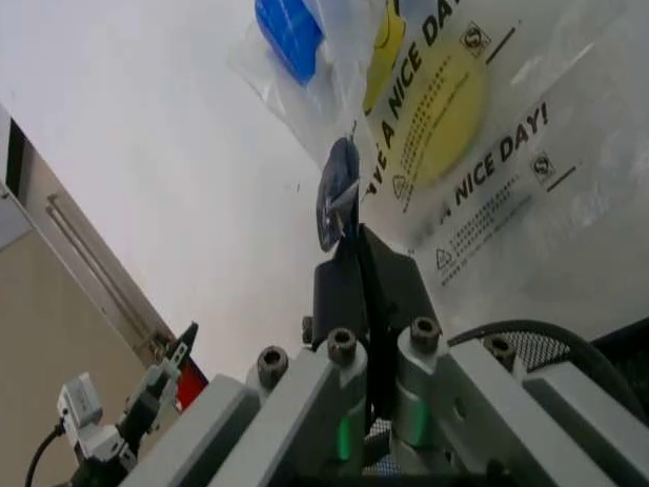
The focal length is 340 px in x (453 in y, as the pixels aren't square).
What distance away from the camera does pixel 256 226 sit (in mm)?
640

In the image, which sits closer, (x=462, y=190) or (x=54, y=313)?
(x=462, y=190)

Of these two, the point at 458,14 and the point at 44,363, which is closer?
the point at 458,14

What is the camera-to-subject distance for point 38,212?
308.6cm

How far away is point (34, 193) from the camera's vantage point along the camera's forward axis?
301.1cm

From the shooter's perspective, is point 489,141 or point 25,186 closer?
point 489,141

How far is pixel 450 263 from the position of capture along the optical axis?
1.455 feet

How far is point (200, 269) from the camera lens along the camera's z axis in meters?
0.748

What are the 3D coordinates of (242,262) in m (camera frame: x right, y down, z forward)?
(-0.167, 0.029, 0.688)

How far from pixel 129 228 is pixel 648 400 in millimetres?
946

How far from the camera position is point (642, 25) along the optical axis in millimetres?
335

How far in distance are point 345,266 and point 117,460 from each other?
0.351m

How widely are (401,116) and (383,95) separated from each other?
29 millimetres

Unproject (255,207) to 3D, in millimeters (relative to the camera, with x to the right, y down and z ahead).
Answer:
(-128, -49, 625)

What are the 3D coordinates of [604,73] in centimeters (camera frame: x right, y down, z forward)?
(29.2, -13.3, 35.5)

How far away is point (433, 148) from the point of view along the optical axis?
403mm

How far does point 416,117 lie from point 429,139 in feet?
0.083

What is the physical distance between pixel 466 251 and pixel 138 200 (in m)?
0.672

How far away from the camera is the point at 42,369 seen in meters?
1.684

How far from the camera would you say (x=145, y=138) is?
0.669 metres

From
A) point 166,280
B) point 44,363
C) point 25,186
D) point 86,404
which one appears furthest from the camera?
point 25,186

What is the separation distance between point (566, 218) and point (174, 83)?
0.612 m

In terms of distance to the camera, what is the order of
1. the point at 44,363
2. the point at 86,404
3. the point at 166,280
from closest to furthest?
the point at 86,404, the point at 166,280, the point at 44,363
